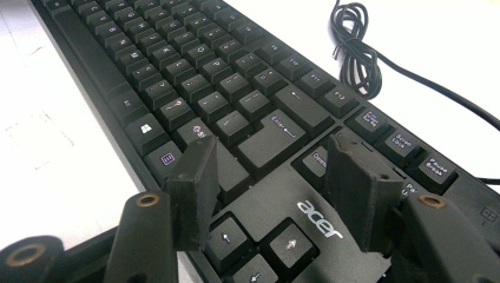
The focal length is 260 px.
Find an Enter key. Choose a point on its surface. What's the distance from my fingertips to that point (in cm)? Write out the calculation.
Where the fingertips would meet: at (269, 156), depth ≈ 11.2 cm
Enter key: at (276, 138), depth ≈ 13.2 cm
Ahead = object depth − fingertip depth = 13.2 − 11.2 = 2.0 cm
Right of the fingertips ≈ 0.5 cm
Down from the fingertips ≈ -0.8 cm
Total distance = √(ahead² + right² + down²) = √(2.0² + 0.5² + (-0.8)²) = 2.2 cm
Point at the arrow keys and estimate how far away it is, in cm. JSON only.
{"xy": [289, 247], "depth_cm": 10.4}
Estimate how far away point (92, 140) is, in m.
0.156
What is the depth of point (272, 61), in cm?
16.8
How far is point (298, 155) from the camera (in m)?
0.131
